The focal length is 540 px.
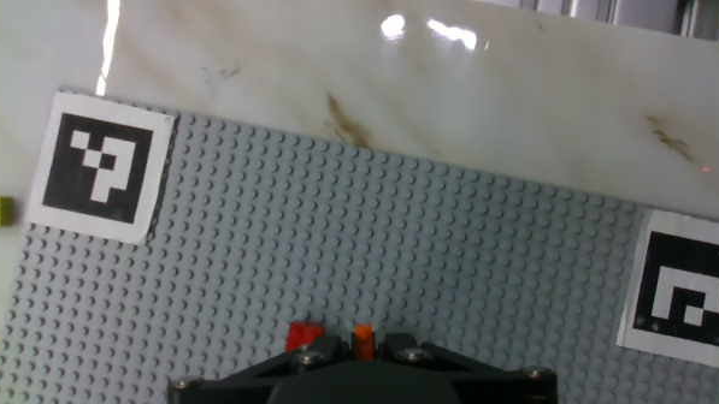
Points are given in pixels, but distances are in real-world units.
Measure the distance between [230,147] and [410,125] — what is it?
0.312ft

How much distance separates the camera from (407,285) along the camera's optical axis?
280 millimetres

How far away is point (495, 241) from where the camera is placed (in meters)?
0.278

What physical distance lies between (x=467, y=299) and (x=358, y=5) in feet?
0.541

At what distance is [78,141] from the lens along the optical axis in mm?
292

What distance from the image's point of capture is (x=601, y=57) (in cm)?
28.0

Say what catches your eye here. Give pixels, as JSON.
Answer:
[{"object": "tiny orange block", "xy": [364, 337]}]

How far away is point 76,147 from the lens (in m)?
0.292

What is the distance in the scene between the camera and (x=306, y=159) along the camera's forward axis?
0.285 meters

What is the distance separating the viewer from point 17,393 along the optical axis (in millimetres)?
292

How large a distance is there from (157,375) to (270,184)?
11.5cm

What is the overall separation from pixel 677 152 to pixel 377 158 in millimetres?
154

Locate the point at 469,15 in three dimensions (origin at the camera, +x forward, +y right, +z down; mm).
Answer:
(284, 58, -99)

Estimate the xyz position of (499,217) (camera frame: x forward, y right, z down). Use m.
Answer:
(0.278, 0.072, 0.008)

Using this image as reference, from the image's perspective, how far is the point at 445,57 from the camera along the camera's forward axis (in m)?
0.284
